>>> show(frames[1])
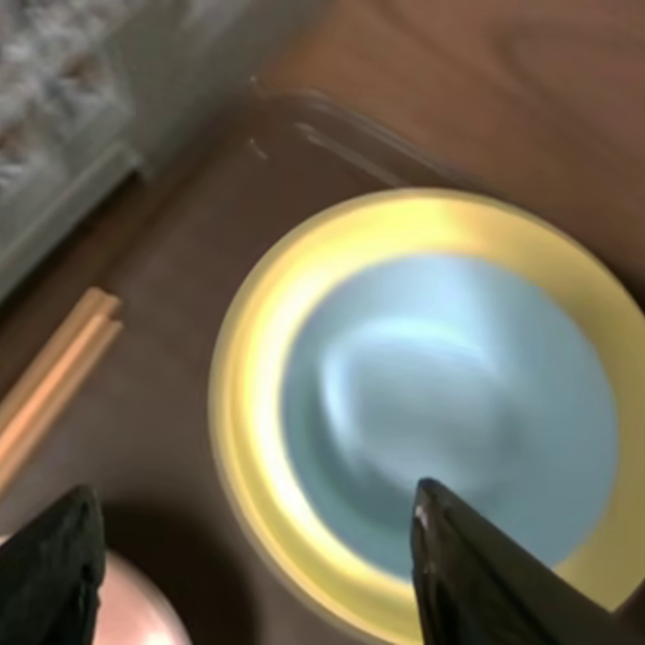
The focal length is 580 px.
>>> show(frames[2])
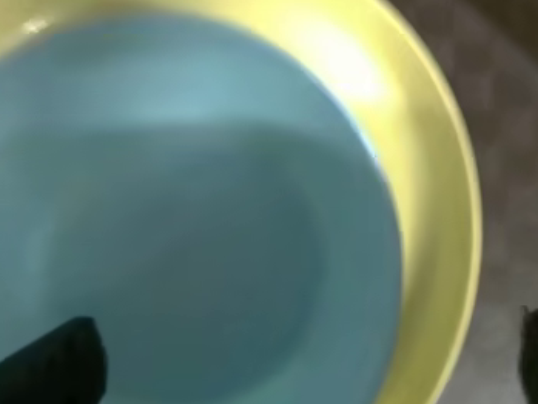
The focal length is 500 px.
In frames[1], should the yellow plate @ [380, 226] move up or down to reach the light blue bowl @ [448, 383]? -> down
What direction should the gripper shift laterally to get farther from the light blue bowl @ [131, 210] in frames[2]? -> right
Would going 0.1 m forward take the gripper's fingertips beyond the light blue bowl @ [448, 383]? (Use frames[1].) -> no
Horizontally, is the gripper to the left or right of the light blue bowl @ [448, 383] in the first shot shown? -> left
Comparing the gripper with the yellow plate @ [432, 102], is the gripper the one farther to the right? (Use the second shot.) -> no
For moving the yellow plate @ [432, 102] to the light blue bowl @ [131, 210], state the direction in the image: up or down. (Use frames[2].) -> down
